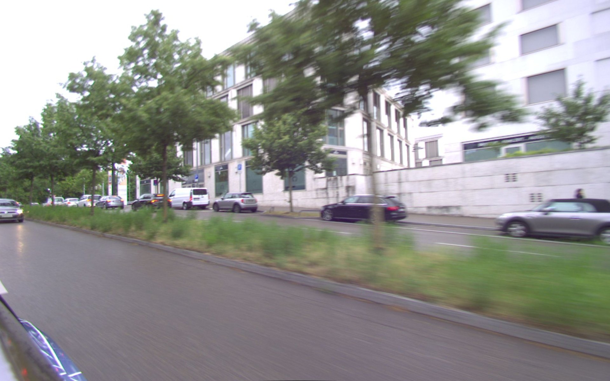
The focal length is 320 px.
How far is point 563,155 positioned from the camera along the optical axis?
16.1 m

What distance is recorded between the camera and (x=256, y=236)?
25.1 ft

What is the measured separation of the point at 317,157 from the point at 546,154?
39.5ft

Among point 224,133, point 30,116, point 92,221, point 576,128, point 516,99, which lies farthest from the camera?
point 30,116

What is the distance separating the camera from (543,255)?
485cm

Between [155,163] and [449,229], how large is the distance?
26.7m

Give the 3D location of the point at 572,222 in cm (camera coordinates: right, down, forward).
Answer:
(883, 104, 1026)

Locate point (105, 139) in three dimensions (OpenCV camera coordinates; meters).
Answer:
(-9.93, -2.46, 16.15)

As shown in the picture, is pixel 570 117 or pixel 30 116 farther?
pixel 30 116

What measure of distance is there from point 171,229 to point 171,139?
4249 mm

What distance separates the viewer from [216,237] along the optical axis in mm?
8097

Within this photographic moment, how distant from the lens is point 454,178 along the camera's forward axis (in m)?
19.5

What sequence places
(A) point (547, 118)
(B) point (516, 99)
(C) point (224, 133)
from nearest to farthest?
1. (B) point (516, 99)
2. (C) point (224, 133)
3. (A) point (547, 118)

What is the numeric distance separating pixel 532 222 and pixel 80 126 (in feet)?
67.3

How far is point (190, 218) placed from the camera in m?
10.4

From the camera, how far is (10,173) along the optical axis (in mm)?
33403

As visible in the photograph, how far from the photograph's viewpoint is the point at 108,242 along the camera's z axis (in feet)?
32.9

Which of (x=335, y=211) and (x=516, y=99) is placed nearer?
(x=516, y=99)

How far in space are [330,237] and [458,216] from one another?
14212mm

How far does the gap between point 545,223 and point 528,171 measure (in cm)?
773

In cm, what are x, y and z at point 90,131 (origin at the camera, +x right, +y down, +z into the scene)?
(-1110, -300, 1678)

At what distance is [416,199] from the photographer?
829 inches

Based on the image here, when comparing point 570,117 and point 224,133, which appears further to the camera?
point 570,117
